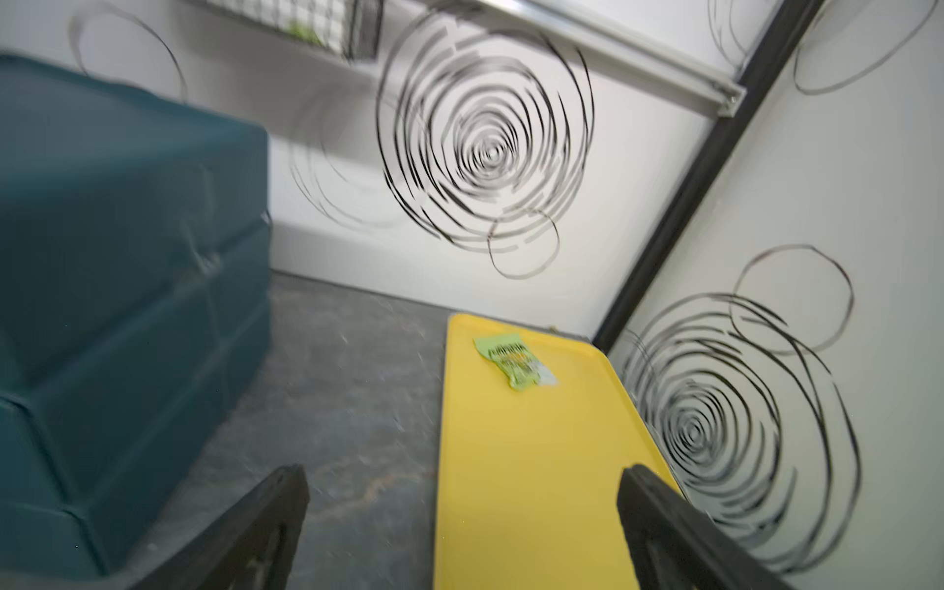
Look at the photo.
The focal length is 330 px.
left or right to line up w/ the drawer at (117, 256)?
left
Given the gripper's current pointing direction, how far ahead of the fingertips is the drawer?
0.081 m
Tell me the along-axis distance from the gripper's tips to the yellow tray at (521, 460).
0.176 m
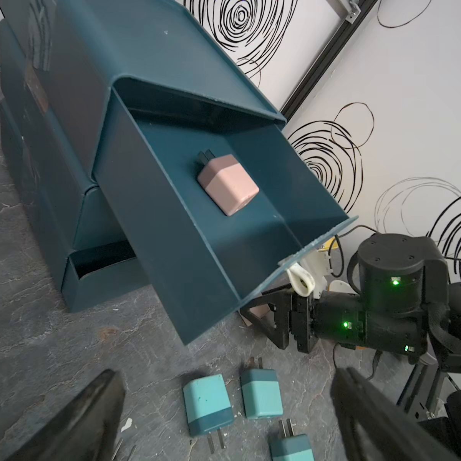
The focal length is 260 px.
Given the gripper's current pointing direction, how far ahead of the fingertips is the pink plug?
0.162 m
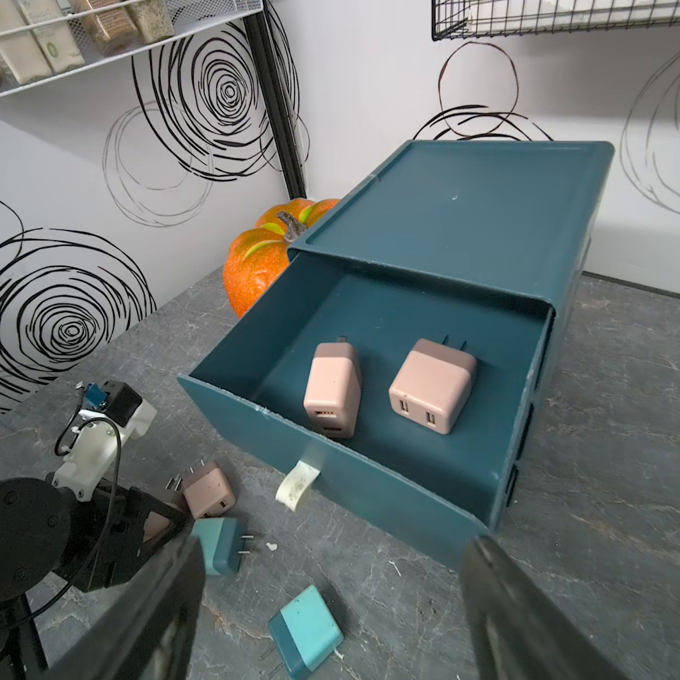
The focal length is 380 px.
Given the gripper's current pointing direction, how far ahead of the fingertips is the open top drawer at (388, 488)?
0.060 m
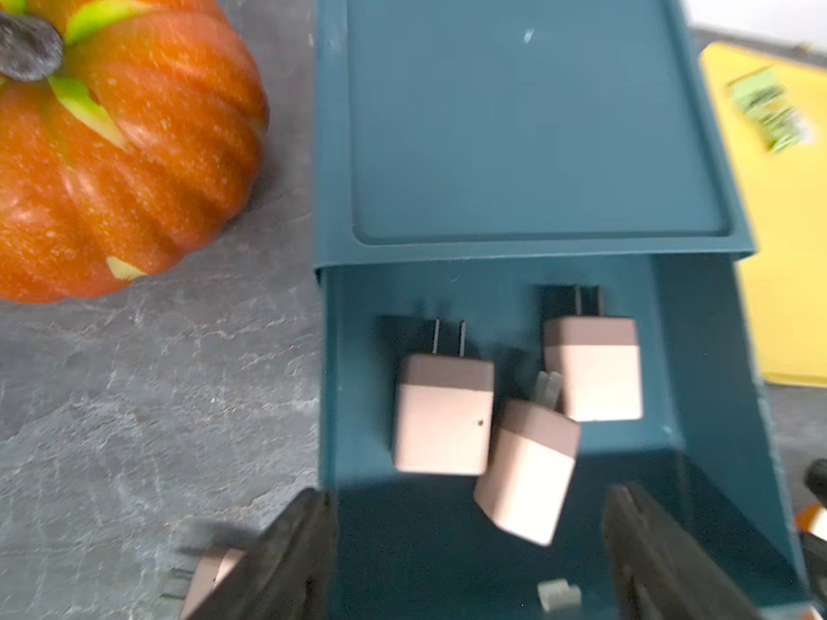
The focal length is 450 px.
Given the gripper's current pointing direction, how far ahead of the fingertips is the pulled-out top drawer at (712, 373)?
0.109 m
